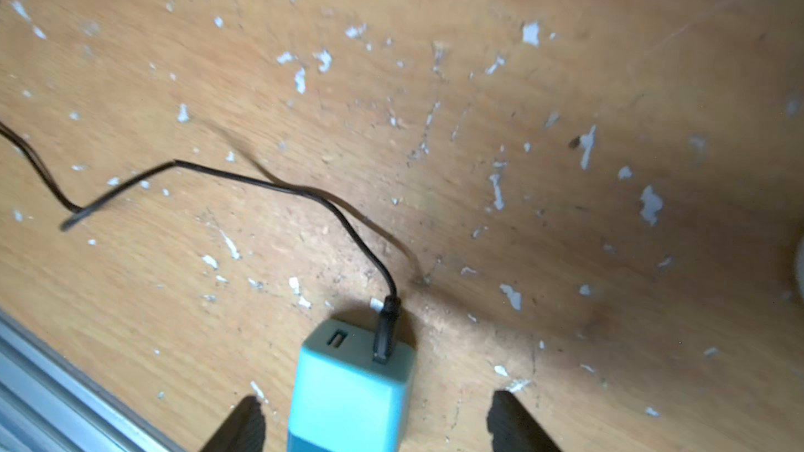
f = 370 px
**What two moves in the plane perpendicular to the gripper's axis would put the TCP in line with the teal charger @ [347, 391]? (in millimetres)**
left: 7; down: 20

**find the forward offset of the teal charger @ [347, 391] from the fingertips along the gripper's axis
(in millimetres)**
22

